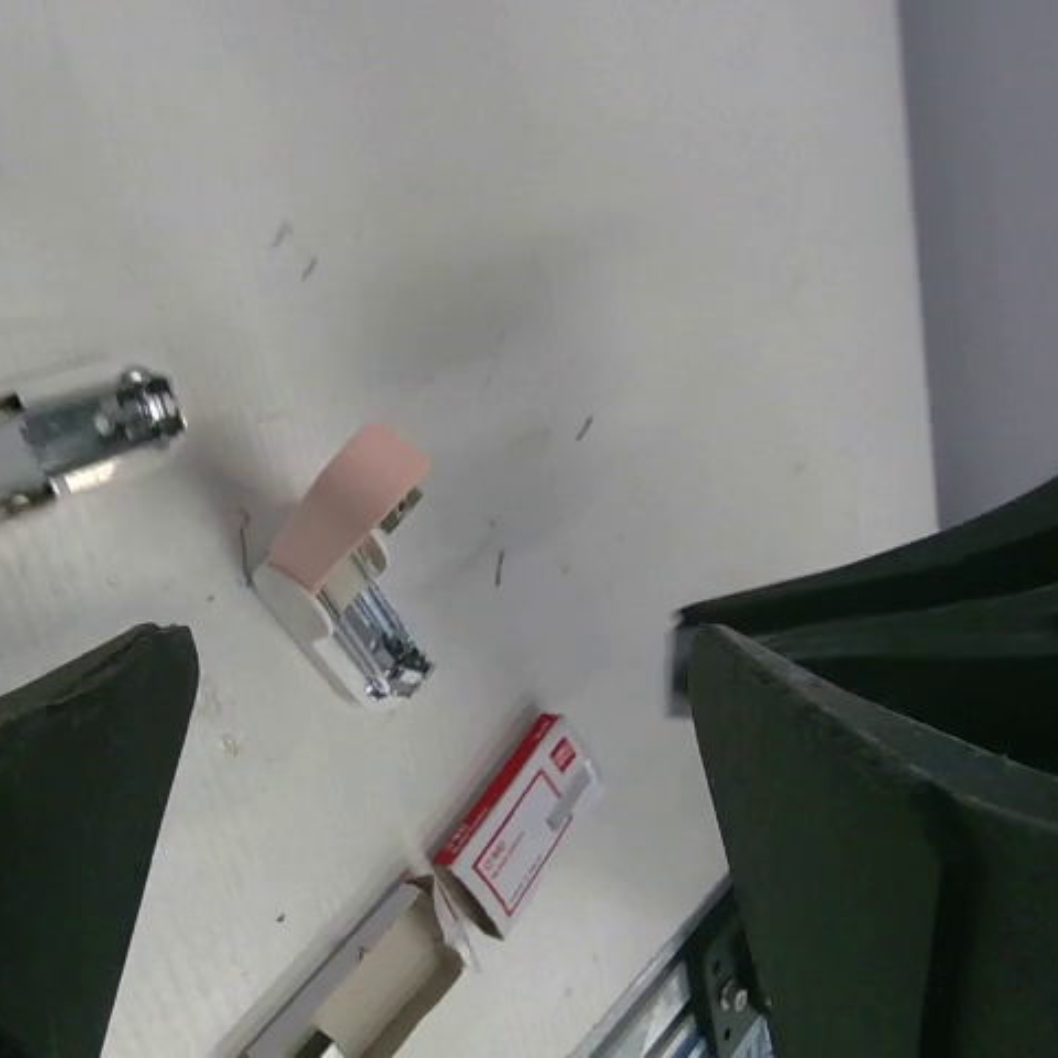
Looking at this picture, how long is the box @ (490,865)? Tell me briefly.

That's around 7.0 centimetres.

